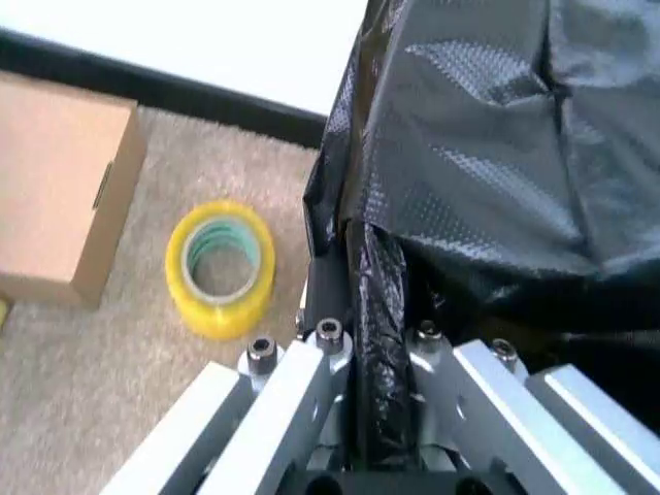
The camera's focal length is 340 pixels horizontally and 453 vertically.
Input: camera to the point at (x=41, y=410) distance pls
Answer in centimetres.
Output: 32.8 centimetres
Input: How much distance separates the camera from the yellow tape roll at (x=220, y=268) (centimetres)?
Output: 42.1 centimetres
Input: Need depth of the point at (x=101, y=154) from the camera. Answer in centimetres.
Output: 38.5 centimetres
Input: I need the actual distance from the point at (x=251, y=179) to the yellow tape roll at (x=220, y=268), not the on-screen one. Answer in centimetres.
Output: 11.7 centimetres
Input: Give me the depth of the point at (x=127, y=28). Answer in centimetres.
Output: 42.8 centimetres
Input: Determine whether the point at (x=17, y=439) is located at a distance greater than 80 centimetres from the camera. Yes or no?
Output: no
